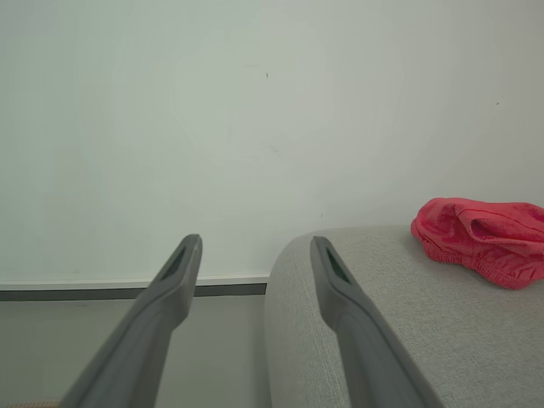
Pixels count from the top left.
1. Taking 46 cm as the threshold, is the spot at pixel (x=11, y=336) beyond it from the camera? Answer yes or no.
Yes
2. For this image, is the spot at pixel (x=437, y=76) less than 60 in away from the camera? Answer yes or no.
Yes
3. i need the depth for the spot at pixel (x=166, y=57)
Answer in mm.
589 mm
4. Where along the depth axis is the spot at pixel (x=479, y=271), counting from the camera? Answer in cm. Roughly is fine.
33 cm
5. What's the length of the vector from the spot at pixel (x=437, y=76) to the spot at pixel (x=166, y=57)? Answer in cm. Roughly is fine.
59 cm
